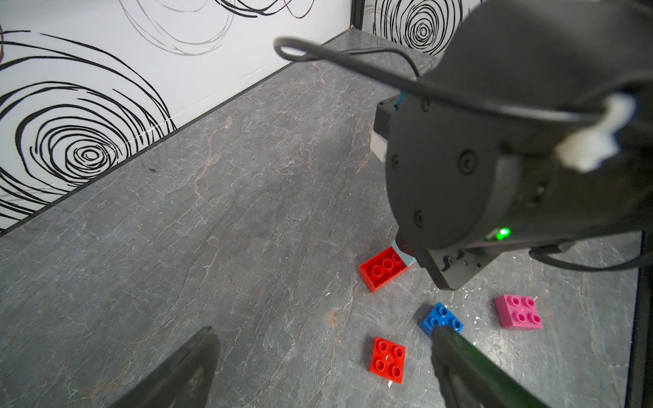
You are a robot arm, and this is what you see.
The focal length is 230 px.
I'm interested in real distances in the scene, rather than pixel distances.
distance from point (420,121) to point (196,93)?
21.2 inches
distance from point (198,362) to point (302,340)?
8.0 inches
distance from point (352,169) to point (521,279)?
10.7 inches
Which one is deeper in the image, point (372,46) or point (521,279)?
Point (372,46)
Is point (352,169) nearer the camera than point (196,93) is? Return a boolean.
True
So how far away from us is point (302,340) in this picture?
10.2 inches
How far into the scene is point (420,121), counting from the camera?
3.3 inches
